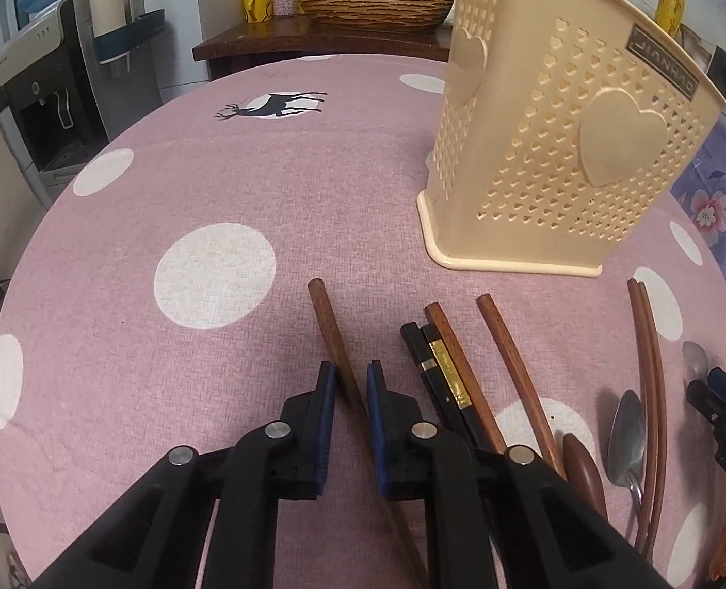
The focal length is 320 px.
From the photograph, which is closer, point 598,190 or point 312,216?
point 598,190

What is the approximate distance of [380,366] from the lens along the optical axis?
0.116 meters

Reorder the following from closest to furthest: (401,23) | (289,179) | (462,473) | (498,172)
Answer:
(462,473), (498,172), (289,179), (401,23)

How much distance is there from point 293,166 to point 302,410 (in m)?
0.170

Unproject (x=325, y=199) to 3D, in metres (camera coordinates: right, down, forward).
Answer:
(-0.023, -0.058, 0.187)

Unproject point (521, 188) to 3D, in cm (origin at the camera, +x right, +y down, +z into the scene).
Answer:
(7.0, -4.6, 12.0)

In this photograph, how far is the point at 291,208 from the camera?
18.1cm

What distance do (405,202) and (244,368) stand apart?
13.5 cm

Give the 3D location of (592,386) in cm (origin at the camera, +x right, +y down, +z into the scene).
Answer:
(12.4, 5.0, 13.3)

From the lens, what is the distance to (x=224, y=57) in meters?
0.547

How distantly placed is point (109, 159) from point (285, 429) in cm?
30.9

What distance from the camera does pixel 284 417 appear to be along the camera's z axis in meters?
0.088

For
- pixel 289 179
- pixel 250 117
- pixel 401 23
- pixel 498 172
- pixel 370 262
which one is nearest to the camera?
pixel 498 172

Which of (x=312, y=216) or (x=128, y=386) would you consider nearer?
(x=128, y=386)

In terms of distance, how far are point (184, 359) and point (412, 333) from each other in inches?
4.10

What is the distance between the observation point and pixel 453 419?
11.7 centimetres

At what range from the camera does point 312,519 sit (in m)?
0.097

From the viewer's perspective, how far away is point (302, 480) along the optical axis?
0.065 meters

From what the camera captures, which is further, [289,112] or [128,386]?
[289,112]

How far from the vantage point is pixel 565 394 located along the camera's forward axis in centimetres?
13.0

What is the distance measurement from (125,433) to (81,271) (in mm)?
117

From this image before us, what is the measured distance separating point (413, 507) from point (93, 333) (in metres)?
0.178

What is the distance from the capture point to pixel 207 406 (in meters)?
0.116
